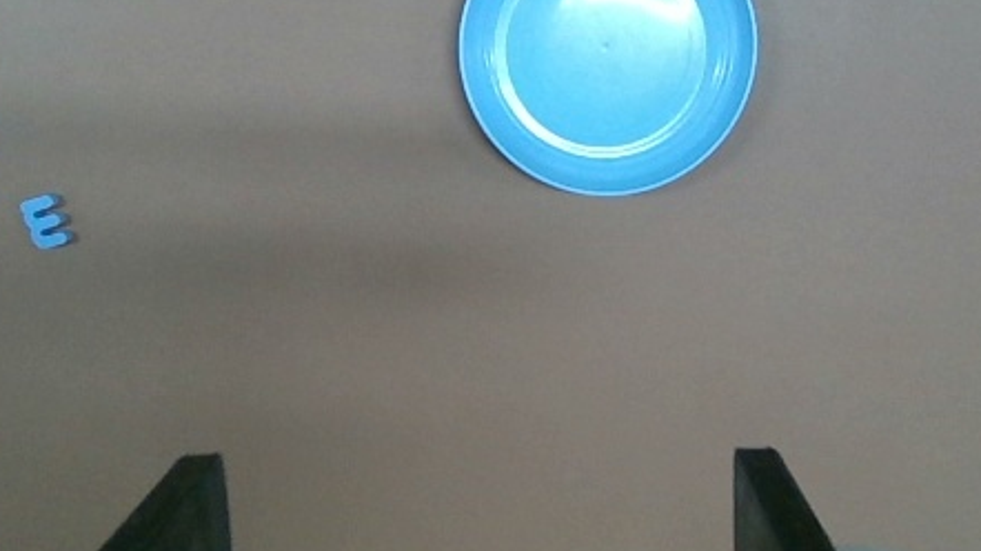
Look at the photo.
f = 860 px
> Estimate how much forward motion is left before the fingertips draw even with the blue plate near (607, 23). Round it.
43 centimetres
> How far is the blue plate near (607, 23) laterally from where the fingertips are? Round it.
right by 6 centimetres
